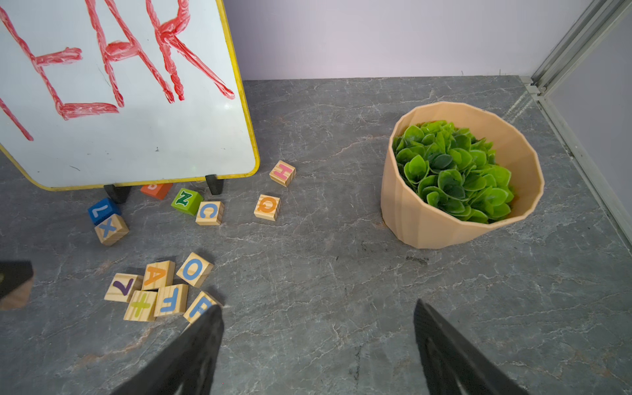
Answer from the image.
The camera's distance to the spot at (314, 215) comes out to 32 centimeters.
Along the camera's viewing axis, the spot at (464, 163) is 21 centimeters out.
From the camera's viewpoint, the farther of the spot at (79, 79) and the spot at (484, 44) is the spot at (484, 44).
